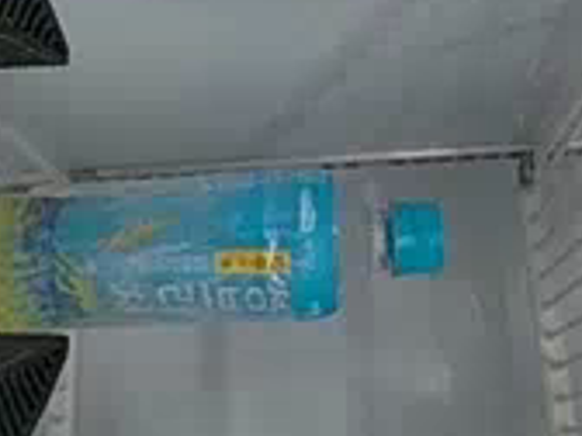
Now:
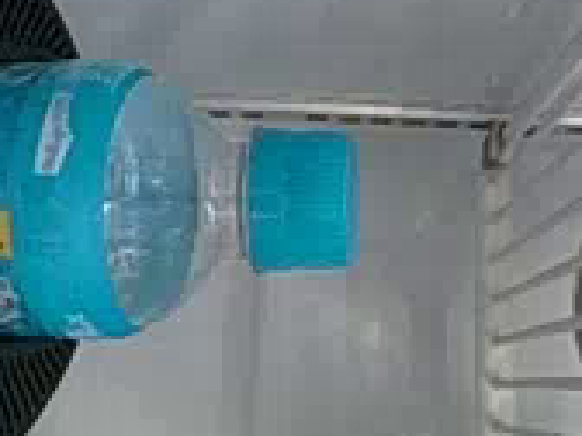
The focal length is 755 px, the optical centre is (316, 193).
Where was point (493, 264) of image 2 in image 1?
[535, 252]
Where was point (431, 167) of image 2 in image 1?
[482, 190]
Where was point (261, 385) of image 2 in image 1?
[376, 362]
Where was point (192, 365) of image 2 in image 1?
[324, 352]
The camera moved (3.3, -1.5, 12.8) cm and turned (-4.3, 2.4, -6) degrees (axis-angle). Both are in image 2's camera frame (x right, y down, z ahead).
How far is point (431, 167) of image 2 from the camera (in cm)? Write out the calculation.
In image 1: (482, 190)
Lens distortion: small
Without the rotation = (482, 190) rotated by (4.3, -2.4, 6) degrees = (452, 149)
Shift in x = 452 - 431 = 21 px
Pixels from centre = 452 - 316 = 136 px
Depth = (focal length * move right - pixels from centre * move ahead) / shift = (755 * 3.3 - 136 * 12.8) / 21 = (2491.5 - 1740.8) / 21 = 750.7 / 21 = 35.7 cm
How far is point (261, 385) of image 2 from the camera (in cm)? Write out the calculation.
In image 1: (376, 362)
Lens distortion: small
Without the rotation = (376, 362) rotated by (4.3, -2.4, 6) degrees = (329, 307)
Shift in y = 307 - 385 = -78 px
Pixels from centre = 307 - 193 = 114 px
Depth = (focal length * move down - pixels from centre * move ahead) / shift = (755 * (-1.5) - 114 * 12.8) / (-78) = (-1132.5 - 1459.2) / (-78) = -2591.7 / (-78) = 33.2 cm
